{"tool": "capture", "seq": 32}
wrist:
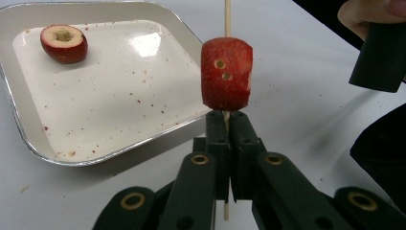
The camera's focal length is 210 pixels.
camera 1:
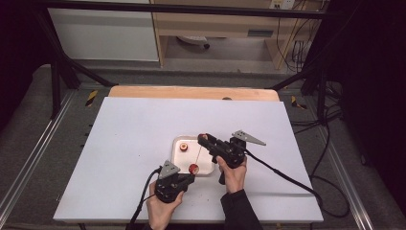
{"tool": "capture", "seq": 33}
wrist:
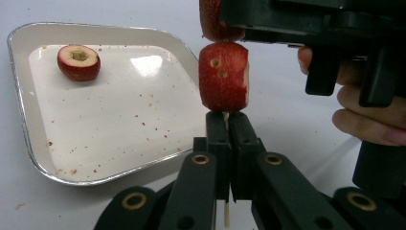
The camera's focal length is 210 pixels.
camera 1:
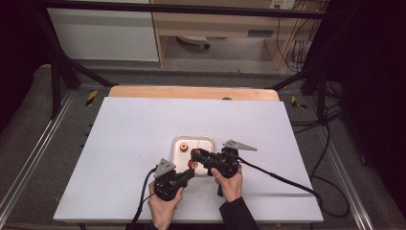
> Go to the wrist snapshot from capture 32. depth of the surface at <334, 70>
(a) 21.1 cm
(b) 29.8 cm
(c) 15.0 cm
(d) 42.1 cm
(b)
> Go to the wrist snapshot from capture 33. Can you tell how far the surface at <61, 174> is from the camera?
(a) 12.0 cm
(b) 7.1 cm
(a)
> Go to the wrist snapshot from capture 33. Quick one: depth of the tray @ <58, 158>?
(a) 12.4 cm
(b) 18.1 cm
(a)
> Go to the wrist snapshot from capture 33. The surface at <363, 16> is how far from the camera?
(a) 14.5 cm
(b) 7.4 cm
(b)
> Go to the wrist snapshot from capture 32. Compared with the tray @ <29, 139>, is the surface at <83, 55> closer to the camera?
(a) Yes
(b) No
(b)
